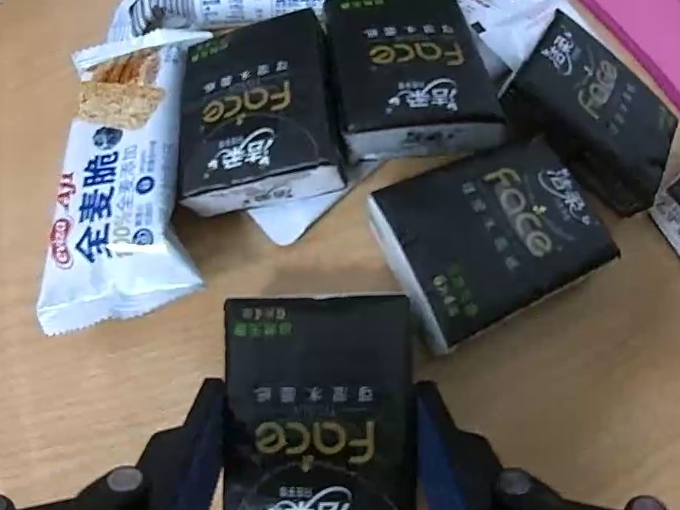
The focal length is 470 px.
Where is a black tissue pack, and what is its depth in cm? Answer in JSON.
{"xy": [322, 429], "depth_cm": 10.7}
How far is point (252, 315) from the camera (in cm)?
11.6
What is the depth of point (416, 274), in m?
0.12
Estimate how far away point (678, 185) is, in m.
0.12
